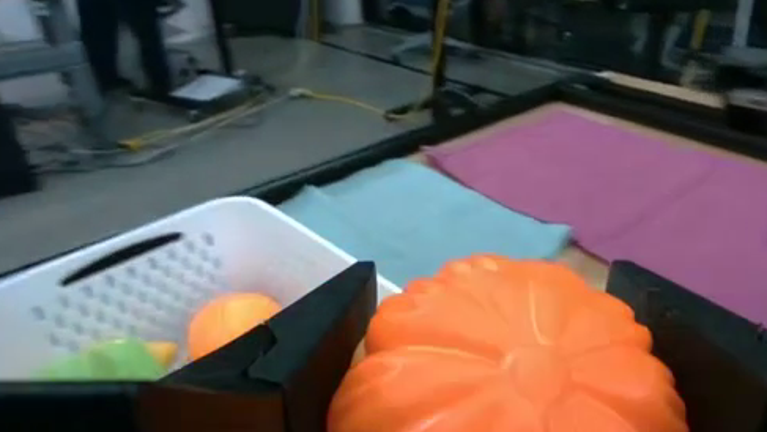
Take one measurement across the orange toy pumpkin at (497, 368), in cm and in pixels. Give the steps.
Real size ~ 4.4 cm
Edges: (348, 368), (666, 368)
Size in pixels = 666 - 348 = 318 px
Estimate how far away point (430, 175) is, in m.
0.517
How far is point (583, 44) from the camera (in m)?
3.595
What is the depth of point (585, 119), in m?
0.647
